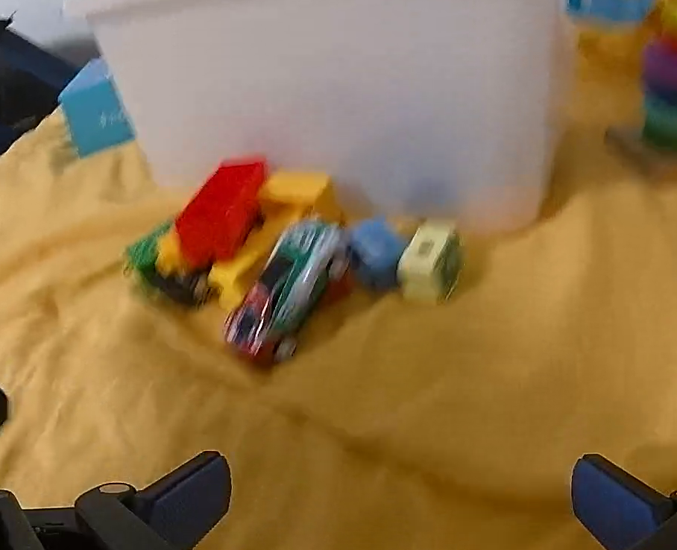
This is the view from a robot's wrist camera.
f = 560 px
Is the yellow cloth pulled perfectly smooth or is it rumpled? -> The yellow cloth is rumpled, with soft folds and creases.
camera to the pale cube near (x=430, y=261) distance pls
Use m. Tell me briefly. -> The z-distance from the camera to the pale cube near (x=430, y=261) is 0.219 m.
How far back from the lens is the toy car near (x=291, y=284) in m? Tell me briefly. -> The distance between the lens and the toy car near (x=291, y=284) is 0.216 m.
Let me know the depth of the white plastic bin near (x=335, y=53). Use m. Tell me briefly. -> Measured from the camera, the white plastic bin near (x=335, y=53) is 0.219 m away.
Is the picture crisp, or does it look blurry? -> Rather blurry
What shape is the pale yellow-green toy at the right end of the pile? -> Roughly a cube
